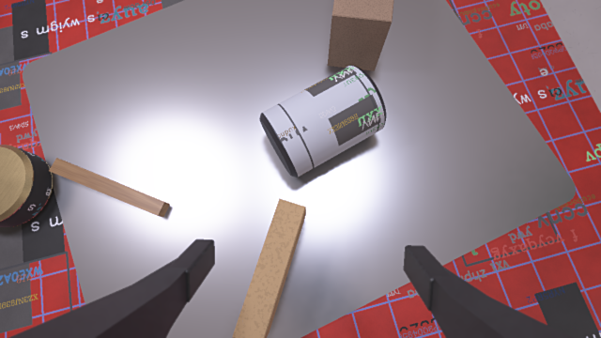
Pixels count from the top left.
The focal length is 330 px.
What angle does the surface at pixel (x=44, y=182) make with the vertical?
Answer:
0°
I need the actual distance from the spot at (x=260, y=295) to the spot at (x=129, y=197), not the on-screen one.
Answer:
17.9 centimetres
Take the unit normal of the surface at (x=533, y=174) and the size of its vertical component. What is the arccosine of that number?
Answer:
0°
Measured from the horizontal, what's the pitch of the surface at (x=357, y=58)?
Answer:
90°
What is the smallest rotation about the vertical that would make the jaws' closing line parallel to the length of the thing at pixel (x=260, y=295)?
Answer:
74°
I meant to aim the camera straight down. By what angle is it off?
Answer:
14°
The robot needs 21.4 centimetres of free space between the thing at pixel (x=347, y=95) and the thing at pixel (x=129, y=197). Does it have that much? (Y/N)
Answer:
N
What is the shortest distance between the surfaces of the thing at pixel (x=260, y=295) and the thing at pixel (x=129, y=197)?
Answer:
11.9 centimetres
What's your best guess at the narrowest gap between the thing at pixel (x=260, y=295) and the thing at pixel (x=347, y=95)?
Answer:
2.8 centimetres
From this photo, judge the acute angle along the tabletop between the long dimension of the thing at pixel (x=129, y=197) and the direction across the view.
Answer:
21°
